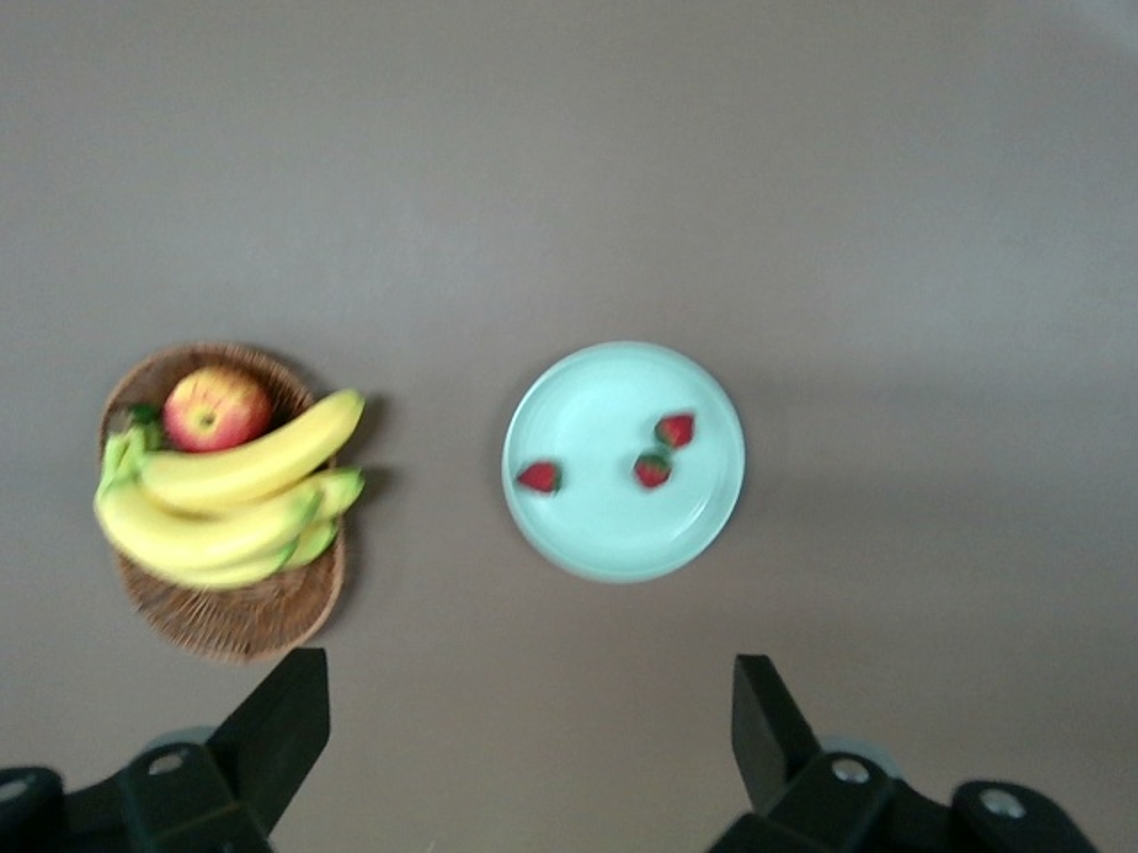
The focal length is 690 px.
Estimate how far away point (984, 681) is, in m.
0.62
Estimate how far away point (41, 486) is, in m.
0.62
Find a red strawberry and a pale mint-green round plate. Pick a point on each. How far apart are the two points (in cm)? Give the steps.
Red strawberry: at (543, 475), depth ~ 57.5 cm
Pale mint-green round plate: at (587, 416), depth ~ 59.0 cm
Offset across the image ~ 6.2 cm
Depth offset = 59.0 - 57.5 = 1.5 cm
Straight-line distance = sqrt(offset across the image**2 + depth offset**2) = sqrt(6.2**2 + 1.5**2) = 6.4 cm
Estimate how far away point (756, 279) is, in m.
0.57
